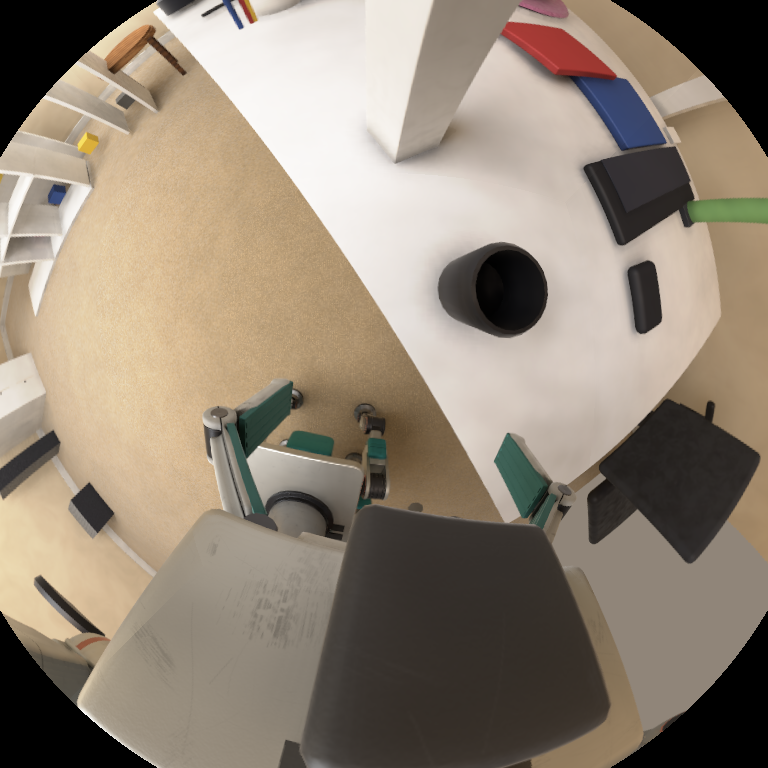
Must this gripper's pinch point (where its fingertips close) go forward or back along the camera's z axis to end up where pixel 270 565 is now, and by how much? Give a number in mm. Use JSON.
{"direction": "back", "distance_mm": 133}

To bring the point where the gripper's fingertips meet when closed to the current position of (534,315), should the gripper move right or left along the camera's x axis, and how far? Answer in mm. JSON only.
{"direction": "right", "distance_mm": 138}

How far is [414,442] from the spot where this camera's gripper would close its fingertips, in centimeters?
110.5

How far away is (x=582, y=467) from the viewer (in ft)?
1.429

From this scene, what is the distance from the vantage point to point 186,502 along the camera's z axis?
134.3 cm

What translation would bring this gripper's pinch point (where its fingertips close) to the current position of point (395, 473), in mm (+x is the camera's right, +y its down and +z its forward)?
(48, 422, 1123)

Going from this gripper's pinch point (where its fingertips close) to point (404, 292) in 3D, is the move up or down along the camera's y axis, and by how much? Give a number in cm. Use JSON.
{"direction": "up", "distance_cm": 13.9}

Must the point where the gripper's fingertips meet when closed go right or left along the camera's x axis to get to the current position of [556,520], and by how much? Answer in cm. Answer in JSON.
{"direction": "right", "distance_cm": 7.0}

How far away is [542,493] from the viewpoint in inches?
4.46

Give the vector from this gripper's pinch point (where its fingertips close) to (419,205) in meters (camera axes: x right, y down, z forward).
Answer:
(0.034, -0.248, 0.111)

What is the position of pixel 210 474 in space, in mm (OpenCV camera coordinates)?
(-1001, 522, 1265)

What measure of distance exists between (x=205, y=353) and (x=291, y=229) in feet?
2.212

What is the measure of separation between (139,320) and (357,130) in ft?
4.705

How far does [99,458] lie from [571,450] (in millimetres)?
2823

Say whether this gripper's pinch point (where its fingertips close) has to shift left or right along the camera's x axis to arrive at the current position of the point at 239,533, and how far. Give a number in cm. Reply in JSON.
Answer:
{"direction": "left", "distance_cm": 3.8}

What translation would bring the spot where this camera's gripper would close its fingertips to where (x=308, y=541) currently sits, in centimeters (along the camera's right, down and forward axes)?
(-2.6, 0.9, -12.0)

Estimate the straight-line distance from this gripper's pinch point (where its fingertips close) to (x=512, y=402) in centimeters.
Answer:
27.5

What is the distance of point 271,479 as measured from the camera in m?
0.619

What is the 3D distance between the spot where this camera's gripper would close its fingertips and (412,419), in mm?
1044

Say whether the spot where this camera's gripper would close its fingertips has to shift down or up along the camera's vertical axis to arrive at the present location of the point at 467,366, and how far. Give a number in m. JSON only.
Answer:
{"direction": "up", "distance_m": 0.050}
